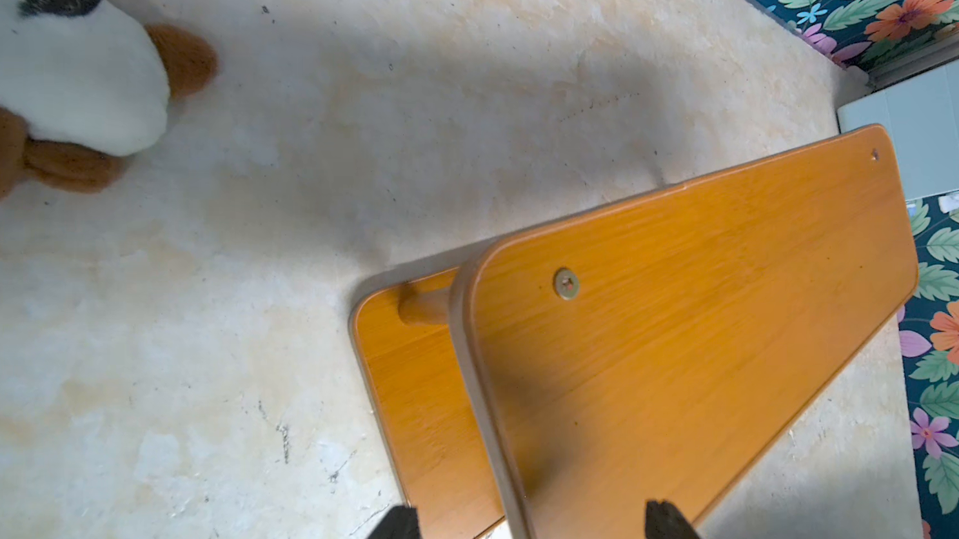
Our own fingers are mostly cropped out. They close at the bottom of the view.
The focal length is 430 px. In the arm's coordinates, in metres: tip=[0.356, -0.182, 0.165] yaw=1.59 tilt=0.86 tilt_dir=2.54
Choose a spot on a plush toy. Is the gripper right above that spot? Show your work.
Plush toy: at (42, 57)
Spot straight below the gripper: (528, 517)
Offset right in the picture ≈ -0.125 m
Offset up in the picture ≈ 0.129 m
Picture right, in the arm's axes = (cos(yaw), sin(yaw)) = (cos(1.59), sin(1.59)) = (-0.019, 1.000)
Picture up, in the arm's axes = (-sin(yaw), cos(yaw)) = (-1.000, -0.019)
Move = offset right × picture right + offset up × picture up = -0.125 × (-0.019, 1.000) + 0.129 × (-1.000, -0.019) = (-0.127, -0.127) m
Goal = tip + move = (0.356, -0.182) + (-0.127, -0.127) = (0.229, -0.309) m
Distance to move = √((-0.127)² + (-0.127)²) = 0.180 m
Lined up (within 0.02 m)? 0.180 ≥ 0.02, so no
